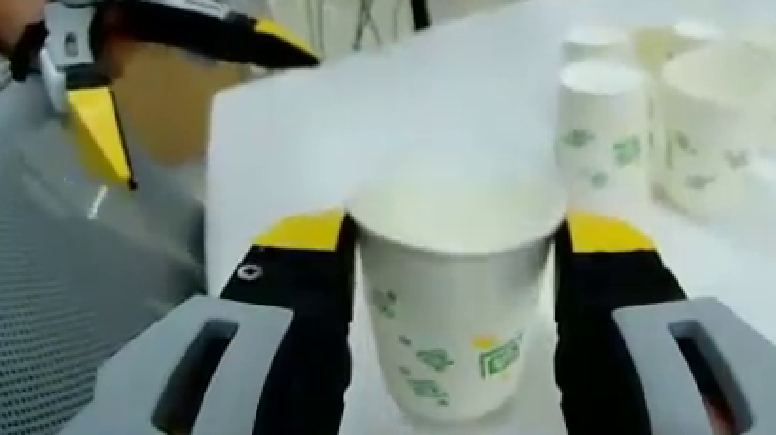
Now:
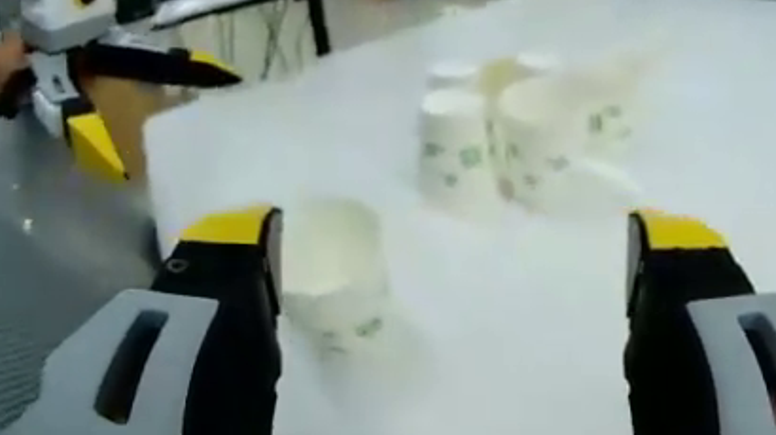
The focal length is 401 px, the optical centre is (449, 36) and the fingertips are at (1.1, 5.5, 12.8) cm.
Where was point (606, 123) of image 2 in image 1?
out of view
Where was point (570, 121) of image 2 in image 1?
[756, 101]
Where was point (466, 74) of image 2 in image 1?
[613, 42]
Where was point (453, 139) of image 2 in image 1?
[606, 123]
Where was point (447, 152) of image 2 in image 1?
[598, 141]
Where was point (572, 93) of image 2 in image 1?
[756, 65]
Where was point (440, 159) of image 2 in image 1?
[586, 151]
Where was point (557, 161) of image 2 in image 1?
[736, 157]
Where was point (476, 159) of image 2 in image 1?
[633, 153]
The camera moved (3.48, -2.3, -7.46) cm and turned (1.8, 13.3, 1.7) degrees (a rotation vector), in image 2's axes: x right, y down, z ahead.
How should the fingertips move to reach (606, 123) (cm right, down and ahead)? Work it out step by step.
Same point in image 1: out of view, so can't triangulate
Depth ≈ 32.0 cm
Right of the camera ≈ 13.5 cm
Down from the camera ≈ 7.5 cm
Offset = (right, down, depth) - fingertips = (13.5, 7.5, 32.0) - (1.1, 5.5, 12.8) = (12.4, 2.0, 19.2) cm
Between the fingers? no
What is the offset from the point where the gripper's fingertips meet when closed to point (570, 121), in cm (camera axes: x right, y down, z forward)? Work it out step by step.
Same point in image 1: (756, 101)
Lens distortion: too large to triangulate
Depth ≈ 26.6 cm
Right of the camera ≈ 8.4 cm
Down from the camera ≈ 5.9 cm
Offset = (right, down, depth) - fingertips = (8.4, 5.9, 26.6) - (1.1, 5.5, 12.8) = (7.3, 0.4, 13.8) cm
Between the fingers? no
